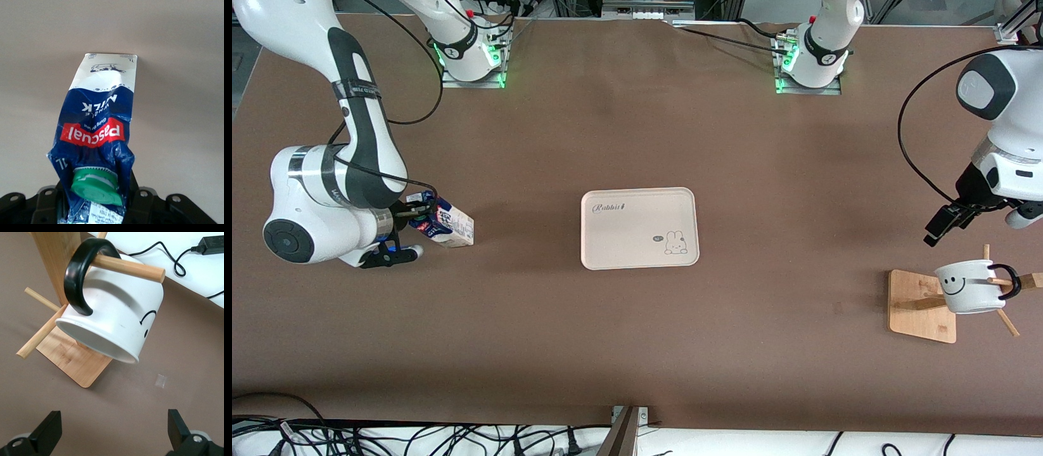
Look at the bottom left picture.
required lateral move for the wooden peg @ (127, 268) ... right
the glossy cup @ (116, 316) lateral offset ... right 0.1 cm
